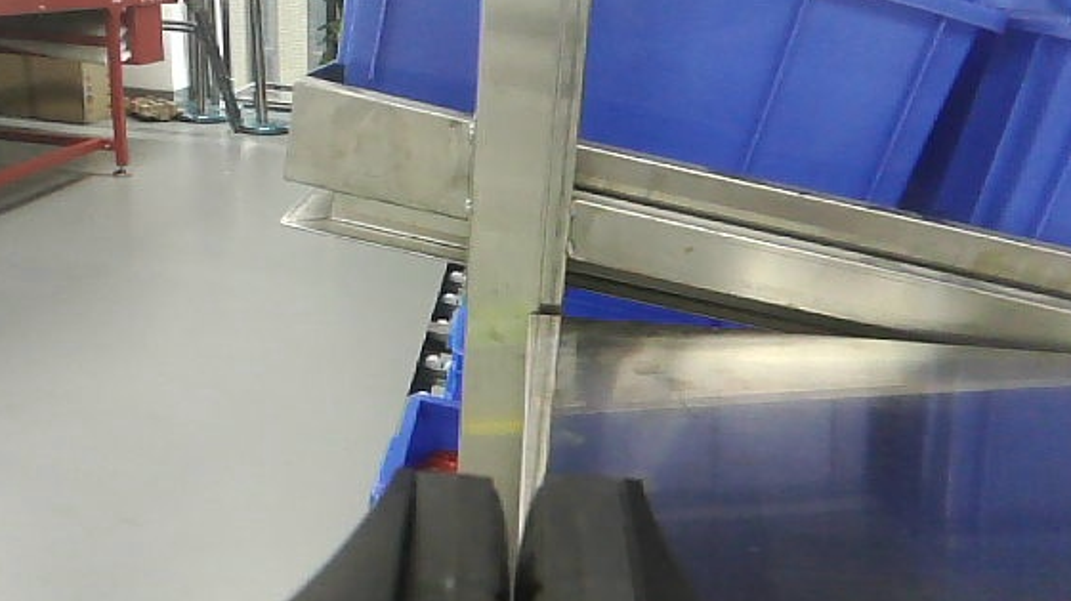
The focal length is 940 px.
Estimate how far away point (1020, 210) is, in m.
0.671
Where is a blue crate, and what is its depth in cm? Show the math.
Pixel: (1029, 172)
Edge pixels: (1014, 233), (1062, 17)
Size in pixels = √((1062 - 1014)² + (233 - 17)²) = 221 px
Physical size ≈ 14.6 cm
Depth = focal length · physical size / size in pixels = 940 · 14.6 / 221 = 62.1 cm
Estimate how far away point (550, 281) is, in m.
0.612
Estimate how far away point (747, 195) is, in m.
0.634
